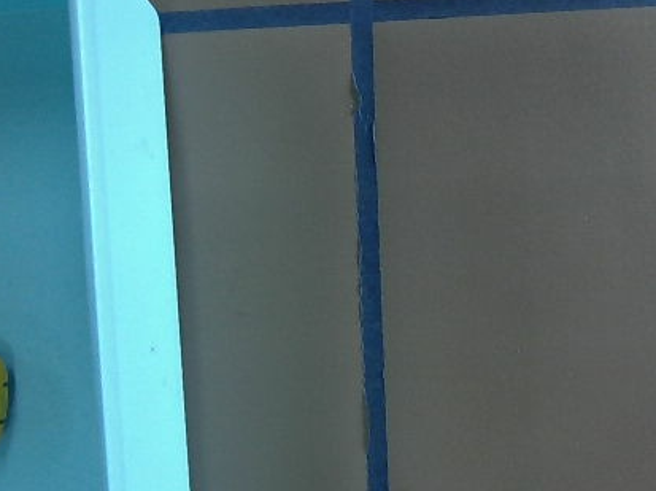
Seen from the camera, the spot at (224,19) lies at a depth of 35.8 centimetres.
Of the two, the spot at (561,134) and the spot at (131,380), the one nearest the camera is the spot at (131,380).
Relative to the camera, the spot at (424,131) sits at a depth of 34.7 centimetres.
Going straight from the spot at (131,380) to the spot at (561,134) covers 21.8 centimetres.
